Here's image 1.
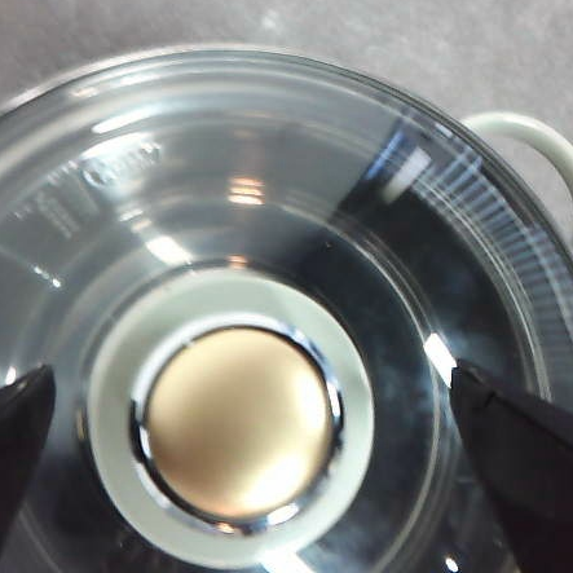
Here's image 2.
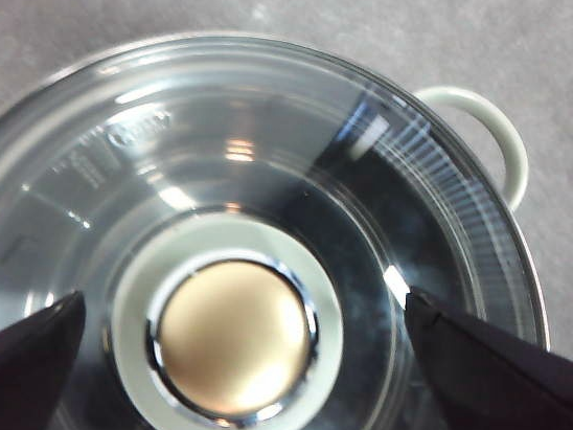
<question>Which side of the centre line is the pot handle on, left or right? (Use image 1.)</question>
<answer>Right.</answer>
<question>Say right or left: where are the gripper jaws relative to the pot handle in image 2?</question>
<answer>Left.</answer>
